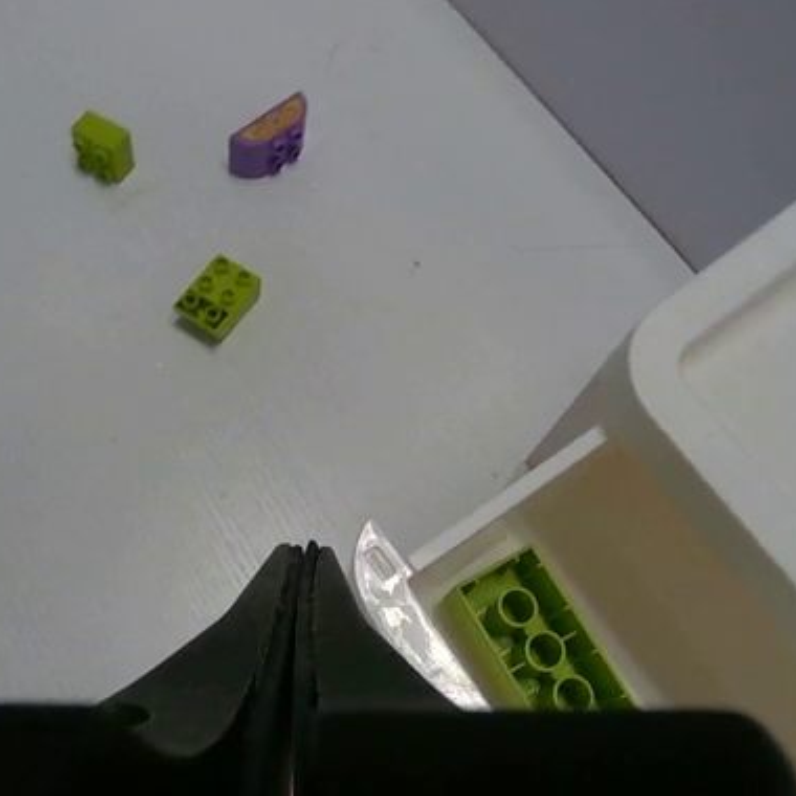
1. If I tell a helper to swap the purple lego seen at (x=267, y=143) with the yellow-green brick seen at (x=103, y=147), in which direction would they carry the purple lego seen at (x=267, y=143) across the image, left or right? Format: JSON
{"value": "left"}
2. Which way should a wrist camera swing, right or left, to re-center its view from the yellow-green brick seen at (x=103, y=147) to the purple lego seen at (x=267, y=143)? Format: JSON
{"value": "right"}
